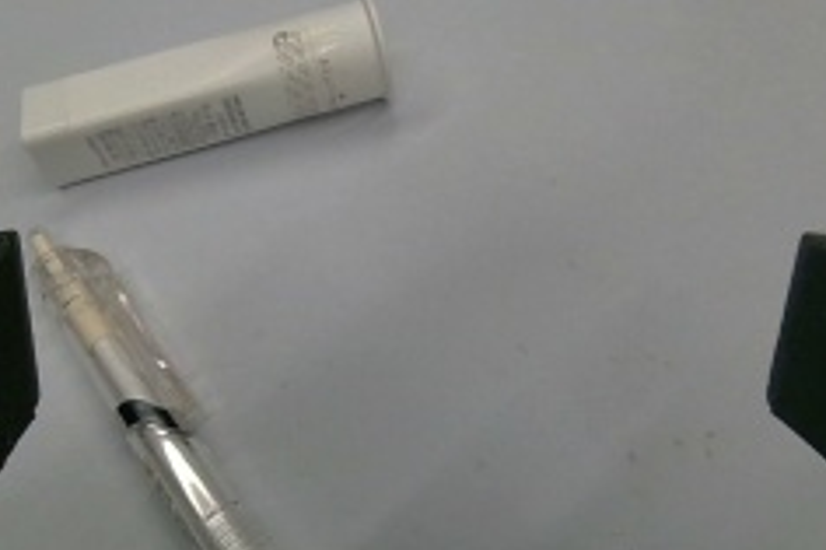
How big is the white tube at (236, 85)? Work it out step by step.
Real size ≈ 8.7 cm
Endpoints: (26, 143), (381, 46)
Size in pixels = √((381 - 26)² + (143 - 46)²) = 368 px
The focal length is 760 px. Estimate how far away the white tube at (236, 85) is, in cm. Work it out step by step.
Distance = focal length × real size / size in pixels = 760 × 8.7 / 368 = 18.0 cm
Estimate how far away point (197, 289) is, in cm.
17.4
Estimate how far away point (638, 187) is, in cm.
17.5
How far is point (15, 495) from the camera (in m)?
0.153
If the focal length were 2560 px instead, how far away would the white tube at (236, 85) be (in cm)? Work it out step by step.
Distance = focal length × real size / size in pixels = 2560 × 8.7 / 368 = 60.5 cm
